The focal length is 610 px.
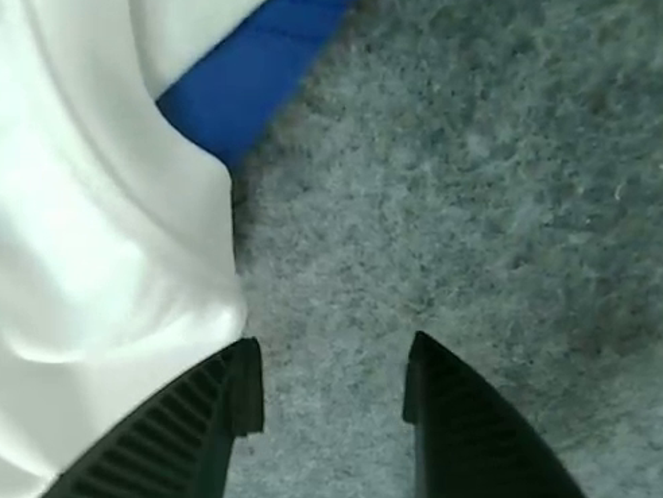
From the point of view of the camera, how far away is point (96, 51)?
0.104 meters

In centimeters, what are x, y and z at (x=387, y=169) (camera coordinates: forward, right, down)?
(15.1, 1.4, -2.0)

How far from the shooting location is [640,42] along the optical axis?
0.472 feet

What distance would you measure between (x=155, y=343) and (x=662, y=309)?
0.156 metres

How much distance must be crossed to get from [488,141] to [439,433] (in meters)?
0.079

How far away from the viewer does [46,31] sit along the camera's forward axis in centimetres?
9.8

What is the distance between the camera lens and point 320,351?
0.594ft

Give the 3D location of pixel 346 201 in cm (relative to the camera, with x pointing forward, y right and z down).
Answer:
(15.4, 0.4, -1.2)

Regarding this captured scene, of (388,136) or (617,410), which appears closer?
(388,136)

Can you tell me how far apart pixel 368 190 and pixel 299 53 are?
4.5 centimetres

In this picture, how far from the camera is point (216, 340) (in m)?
0.130

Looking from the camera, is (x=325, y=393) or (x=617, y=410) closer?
(x=325, y=393)

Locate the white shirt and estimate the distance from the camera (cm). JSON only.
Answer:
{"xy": [31, 201], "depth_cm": 10.7}

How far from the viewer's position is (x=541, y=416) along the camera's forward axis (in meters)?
0.217

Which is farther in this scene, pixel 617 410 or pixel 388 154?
pixel 617 410

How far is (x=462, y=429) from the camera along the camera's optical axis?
0.101 meters

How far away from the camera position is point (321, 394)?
0.627 feet
